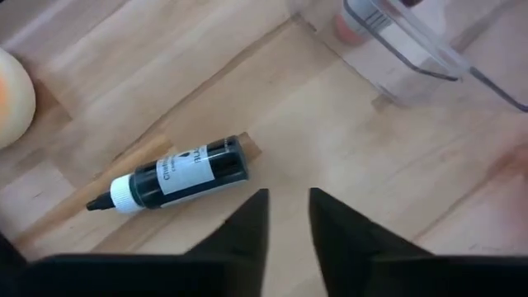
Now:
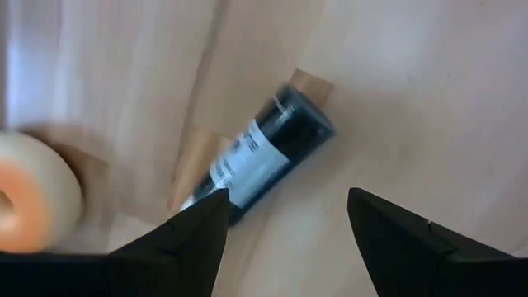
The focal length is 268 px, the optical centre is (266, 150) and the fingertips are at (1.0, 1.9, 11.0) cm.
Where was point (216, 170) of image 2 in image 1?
[162, 164]
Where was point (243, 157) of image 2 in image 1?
[186, 164]
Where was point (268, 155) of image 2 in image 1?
[203, 170]
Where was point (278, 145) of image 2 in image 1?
[213, 167]
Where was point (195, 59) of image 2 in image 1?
[187, 91]
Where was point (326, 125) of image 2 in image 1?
[246, 171]
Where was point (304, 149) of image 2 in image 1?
[226, 178]
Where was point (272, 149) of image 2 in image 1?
[208, 167]
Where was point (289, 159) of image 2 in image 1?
[215, 179]
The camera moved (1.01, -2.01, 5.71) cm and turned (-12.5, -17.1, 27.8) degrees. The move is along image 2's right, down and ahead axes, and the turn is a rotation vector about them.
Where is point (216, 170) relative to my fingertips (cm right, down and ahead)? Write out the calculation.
In image 1: (162, 164)
Lens distortion: small
With the camera's turn undone = (162, 164) rotated by (12.5, 17.1, -27.8) degrees = (248, 134)
Parallax in y = 134 − 170 = -36 px
Pixels from centre = 134 − 150 = -16 px
Depth = (focal length × move down − pixels from centre × move ahead) / parallax = (268 × (-2.01) − (-16) × 5.71) / (-36) = (-538.68 − (-91.36)) / (-36) = -447.32 / (-36) = 12.4 cm
Right of the camera = (x − centre x) × depth / focal length = (216 − 266) × 12.4 / 268 = -2.3 cm
Down from the camera = (y − centre y) × depth / focal length = (170 − 150) × 12.4 / 268 = 0.9 cm
Offset = (right, down, depth) − fingertips = (-2.3, 0.9, 12.4) − (1.0, 1.9, 11.0) = (-3.3, -1.0, 1.4) cm
Would closing now pinch that exact spot? no
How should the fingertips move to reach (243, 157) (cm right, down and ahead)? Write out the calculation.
In image 1: (186, 164)
Lens distortion: small
With the camera's turn undone = (186, 164) rotated by (12.5, 17.1, -27.8) degrees = (267, 123)
Parallax in y = 123 − 157 = -34 px
Pixels from centre = 123 − 150 = -27 px
Depth = (focal length × move down − pixels from centre × move ahead) / parallax = (268 × (-2.01) − (-27) × 5.71) / (-34) = (-538.68 − (-154.17)) / (-34) = -384.51 / (-34) = 11.3 cm
Right of the camera = (x − centre x) × depth / focal length = (243 − 266) × 11.3 / 268 = -1.0 cm
Down from the camera = (y − centre y) × depth / focal length = (157 − 150) × 11.3 / 268 = 0.3 cm
Offset = (right, down, depth) − fingertips = (-1.0, 0.3, 11.3) − (1.0, 1.9, 11.0) = (-2.0, -1.6, 0.3) cm
Would closing now pinch that exact spot? maybe
